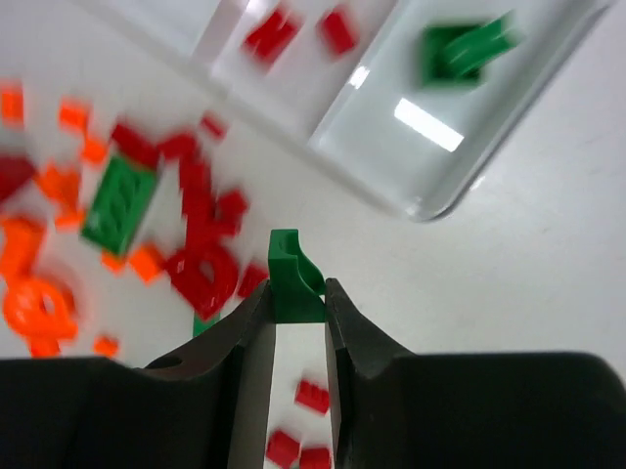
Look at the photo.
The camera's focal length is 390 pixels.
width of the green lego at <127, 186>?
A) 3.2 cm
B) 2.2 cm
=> A) 3.2 cm
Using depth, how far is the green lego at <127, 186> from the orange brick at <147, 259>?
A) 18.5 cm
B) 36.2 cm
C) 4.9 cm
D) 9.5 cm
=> C) 4.9 cm
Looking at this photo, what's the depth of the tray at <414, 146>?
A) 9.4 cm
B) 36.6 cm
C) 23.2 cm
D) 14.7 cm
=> C) 23.2 cm
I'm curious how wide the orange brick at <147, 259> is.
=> 1.9 cm
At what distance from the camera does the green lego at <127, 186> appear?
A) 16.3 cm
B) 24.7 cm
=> B) 24.7 cm
